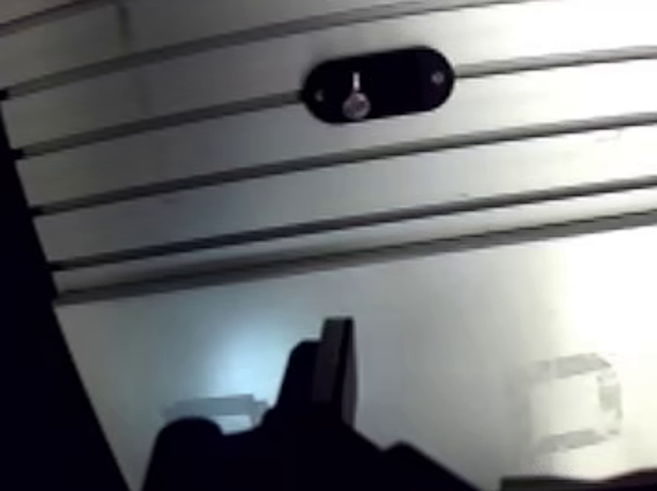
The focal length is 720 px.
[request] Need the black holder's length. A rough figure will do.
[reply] 0.11 metres
